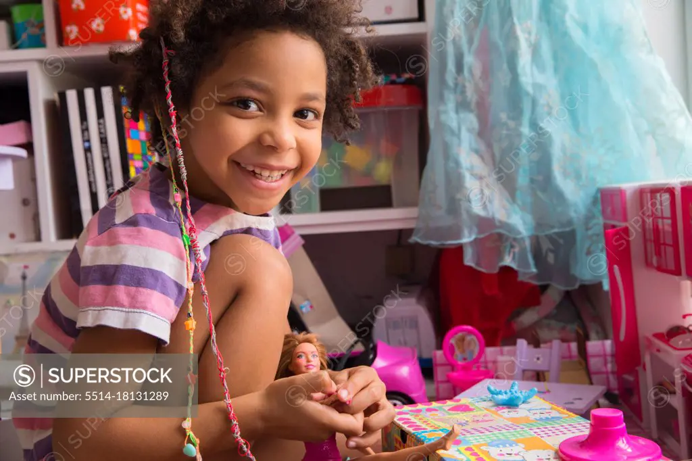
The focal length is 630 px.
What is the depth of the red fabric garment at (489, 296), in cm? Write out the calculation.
Edges: (439, 259), (539, 302)
Actual size ≈ 22.7 cm
Apparent size = sqrt((539 - 439)^2 + (302 - 259)^2) = 109 px
Distance = focal length * actual size / apparent size = 630 * 22.7 / 109 = 131.2 cm
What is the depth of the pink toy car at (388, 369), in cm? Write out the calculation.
Edges: (327, 358), (424, 379)
Actual size ≈ 17.8 cm
Apparent size = sqrt((424 - 327)^2 + (379 - 358)^2) = 99 px
Distance = focal length * actual size / apparent size = 630 * 17.8 / 99 = 113.3 cm
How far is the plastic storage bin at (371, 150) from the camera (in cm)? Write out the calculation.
Edges: (284, 203), (417, 202)
Actual size ≈ 28.7 cm
Apparent size = sqrt((417 - 284)^2 + (203 - 202)^2) = 133 px
Distance = focal length * actual size / apparent size = 630 * 28.7 / 133 = 135.9 cm
